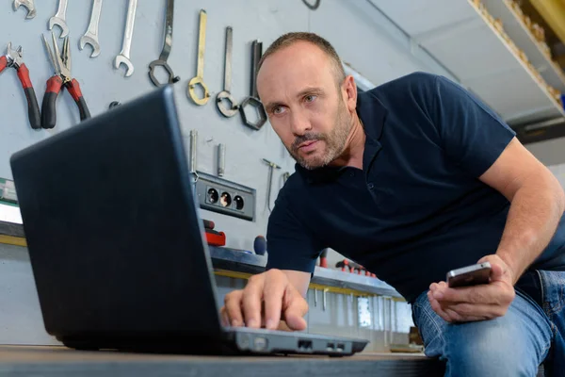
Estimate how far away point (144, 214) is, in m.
0.447
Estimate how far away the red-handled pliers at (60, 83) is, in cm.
120.4
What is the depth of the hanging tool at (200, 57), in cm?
158.9
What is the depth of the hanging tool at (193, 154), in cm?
147.3
